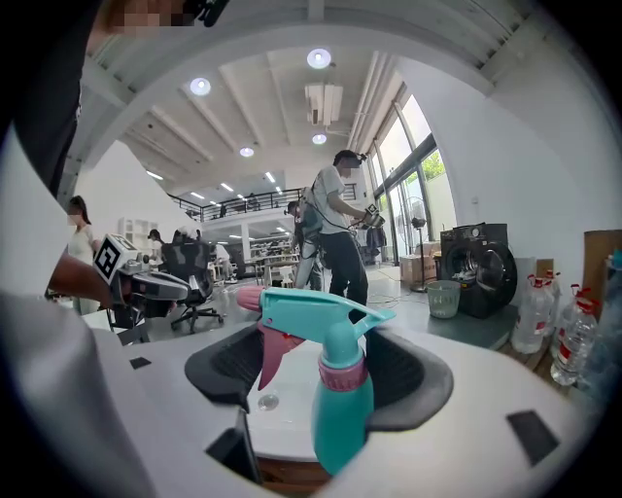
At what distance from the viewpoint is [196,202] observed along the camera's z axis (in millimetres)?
6394

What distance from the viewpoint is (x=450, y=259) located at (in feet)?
4.22

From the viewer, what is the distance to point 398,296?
6.654 ft

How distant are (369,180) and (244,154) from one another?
5.27 metres

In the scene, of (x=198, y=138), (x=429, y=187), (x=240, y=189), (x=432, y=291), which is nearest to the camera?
(x=432, y=291)

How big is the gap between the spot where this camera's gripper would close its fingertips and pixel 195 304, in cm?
204.0

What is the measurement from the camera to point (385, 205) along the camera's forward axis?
16.123ft

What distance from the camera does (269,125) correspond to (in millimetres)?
4741

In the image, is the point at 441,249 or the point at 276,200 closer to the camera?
the point at 441,249

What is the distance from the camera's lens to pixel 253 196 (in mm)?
6601

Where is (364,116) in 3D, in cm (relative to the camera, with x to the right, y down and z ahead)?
(162.2, -427.1, 358.6)

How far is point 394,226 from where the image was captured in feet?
14.63

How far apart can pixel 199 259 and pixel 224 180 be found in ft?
21.16

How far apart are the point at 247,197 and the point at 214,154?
2.79 metres

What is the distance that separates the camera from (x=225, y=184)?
6.33m

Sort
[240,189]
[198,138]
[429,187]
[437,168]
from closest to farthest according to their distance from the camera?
[437,168] < [429,187] < [198,138] < [240,189]

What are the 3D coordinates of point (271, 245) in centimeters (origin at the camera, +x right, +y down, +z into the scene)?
(-202.0, -20.7, 682.6)

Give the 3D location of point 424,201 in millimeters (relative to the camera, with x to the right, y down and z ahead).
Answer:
(2511, -1099, 2807)

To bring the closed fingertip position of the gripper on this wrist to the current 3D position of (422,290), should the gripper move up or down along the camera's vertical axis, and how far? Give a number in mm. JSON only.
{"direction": "down", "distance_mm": 591}

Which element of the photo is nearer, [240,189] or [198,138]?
[198,138]

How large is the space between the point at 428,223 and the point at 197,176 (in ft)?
31.00

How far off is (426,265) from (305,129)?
635.9 cm

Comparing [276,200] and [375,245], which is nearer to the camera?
[375,245]

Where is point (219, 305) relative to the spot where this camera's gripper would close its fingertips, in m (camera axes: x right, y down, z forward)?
(-1.680, 0.942, 2.149)

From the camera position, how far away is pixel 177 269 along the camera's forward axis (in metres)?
1.29

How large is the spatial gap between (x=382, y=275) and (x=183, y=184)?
9734 mm

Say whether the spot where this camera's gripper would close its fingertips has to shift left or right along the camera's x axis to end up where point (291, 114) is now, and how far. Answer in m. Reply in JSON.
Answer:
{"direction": "left", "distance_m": 0.828}
